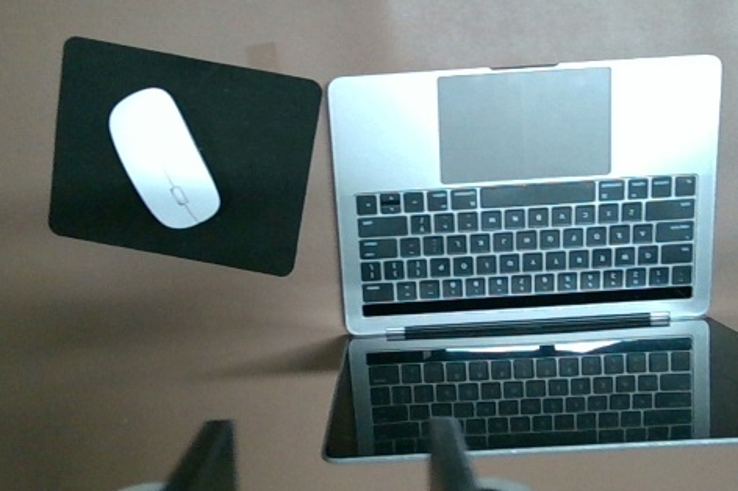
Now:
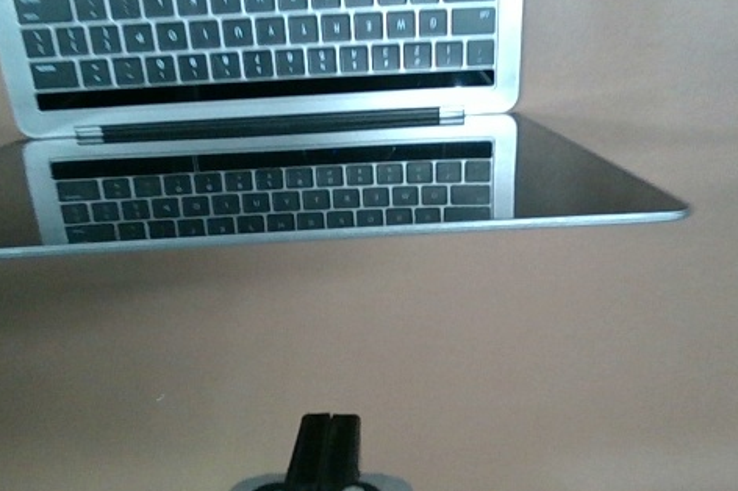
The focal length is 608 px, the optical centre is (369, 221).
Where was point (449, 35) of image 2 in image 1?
[659, 263]
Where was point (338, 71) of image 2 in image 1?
[578, 288]
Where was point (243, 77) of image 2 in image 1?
[509, 293]
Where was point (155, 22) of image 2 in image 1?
[453, 257]
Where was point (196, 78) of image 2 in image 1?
[476, 294]
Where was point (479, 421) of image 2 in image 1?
out of view
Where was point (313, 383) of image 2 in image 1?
out of view
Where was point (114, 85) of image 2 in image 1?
[418, 299]
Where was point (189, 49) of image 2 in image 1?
[474, 274]
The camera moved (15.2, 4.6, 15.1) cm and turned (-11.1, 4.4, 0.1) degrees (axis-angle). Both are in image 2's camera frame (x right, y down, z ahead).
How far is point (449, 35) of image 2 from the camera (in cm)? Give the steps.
Match in image 1: (659, 263)
Lens distortion: small
Corrected for the turn = (659, 263) rotated by (11.1, -4.4, -0.1) degrees = (605, 145)
Disparity in x = 605 - 449 = 156 px
Pixels from centre = 605 - 369 = 236 px
Depth = (focal length × move right - pixels from centre × move ahead) / disparity = (608 × 15.2 - 236 × 15.1) / 156 = (9241.6 - 3563.6) / 156 = 5678 / 156 = 36.4 cm
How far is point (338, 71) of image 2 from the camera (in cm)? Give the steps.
Match in image 1: (578, 288)
Lens distortion: small
Corrected for the turn = (578, 288) rotated by (11.1, -4.4, -0.1) degrees = (526, 169)
Disparity in x = 526 - 338 = 188 px
Pixels from centre = 526 - 369 = 157 px
Depth = (focal length × move right - pixels from centre × move ahead) / disparity = (608 × 15.2 - 157 × 15.1) / 188 = (9241.6 - 2370.7) / 188 = 6870.9 / 188 = 36.5 cm
